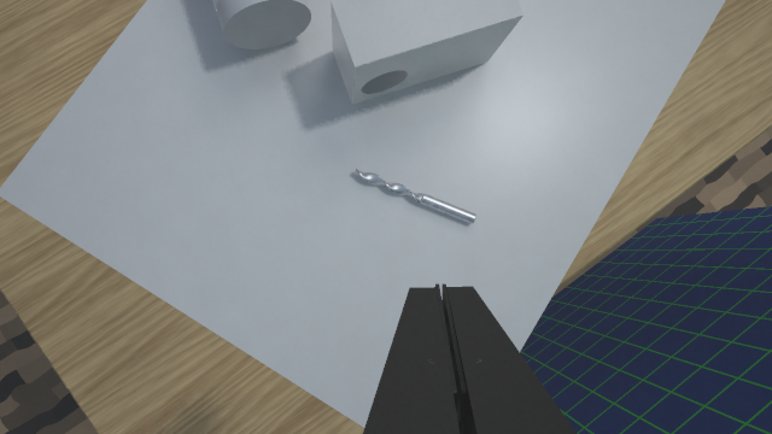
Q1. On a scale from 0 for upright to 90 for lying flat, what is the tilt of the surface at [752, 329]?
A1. 0 degrees

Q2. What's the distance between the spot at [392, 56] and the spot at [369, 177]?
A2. 8.5 cm

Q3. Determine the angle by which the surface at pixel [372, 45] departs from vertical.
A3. 90 degrees

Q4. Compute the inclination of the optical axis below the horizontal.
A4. 83 degrees

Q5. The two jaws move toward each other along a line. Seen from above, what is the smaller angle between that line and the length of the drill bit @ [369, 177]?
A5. 22 degrees

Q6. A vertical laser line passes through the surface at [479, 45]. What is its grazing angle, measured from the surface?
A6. 0 degrees

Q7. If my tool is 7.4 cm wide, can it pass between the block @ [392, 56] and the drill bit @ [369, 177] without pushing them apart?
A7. Nope

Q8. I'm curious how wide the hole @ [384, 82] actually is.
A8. 3.3 cm

